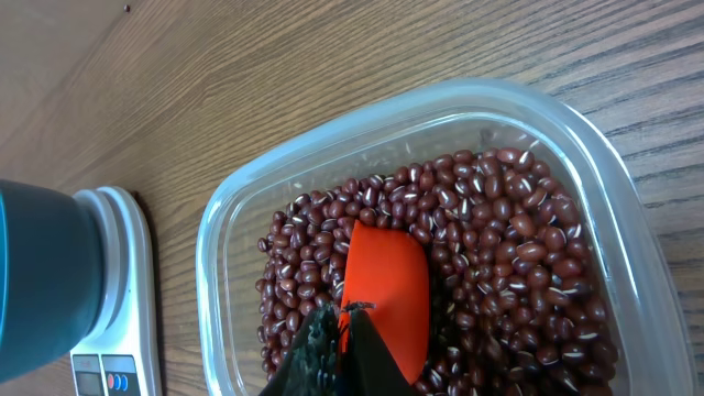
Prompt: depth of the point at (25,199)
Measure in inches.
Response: 10.5 inches

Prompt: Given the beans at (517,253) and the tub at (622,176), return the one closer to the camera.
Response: the tub

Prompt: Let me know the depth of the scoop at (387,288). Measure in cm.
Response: 11.9 centimetres

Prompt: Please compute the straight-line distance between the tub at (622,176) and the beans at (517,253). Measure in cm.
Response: 4.2 centimetres

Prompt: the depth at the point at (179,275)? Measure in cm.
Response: 30.1 centimetres

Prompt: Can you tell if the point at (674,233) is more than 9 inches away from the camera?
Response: no

